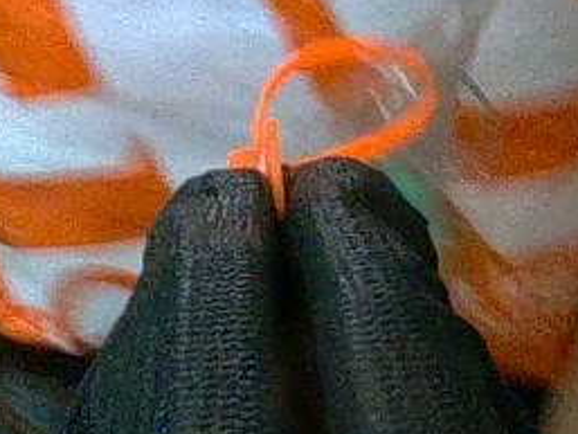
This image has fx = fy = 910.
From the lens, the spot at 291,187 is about 9.0 centimetres away.
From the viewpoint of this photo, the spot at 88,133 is 33.0 centimetres away.
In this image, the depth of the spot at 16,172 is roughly 35.1 centimetres.
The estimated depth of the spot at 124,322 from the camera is 7.4 centimetres.
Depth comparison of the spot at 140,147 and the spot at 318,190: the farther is the spot at 140,147.
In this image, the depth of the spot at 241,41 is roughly 30.0 centimetres.
